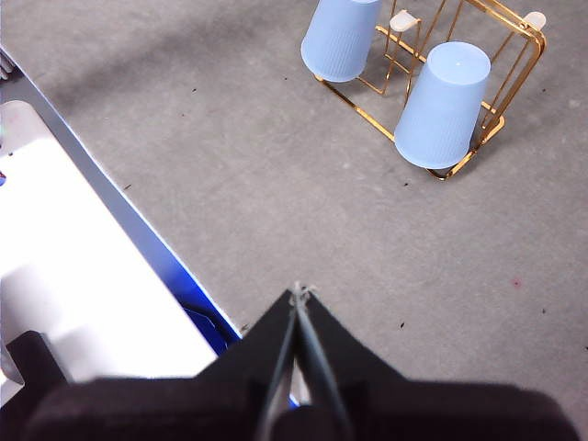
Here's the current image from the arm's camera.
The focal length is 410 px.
Can you tell me if the pale blue cup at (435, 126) is too wide for a gripper that opens to 4 cm? Answer yes or no. Answer: yes
To reach the gold rack at (513, 23), which vertical direction in the picture must the pale blue cup travel? Answer: up
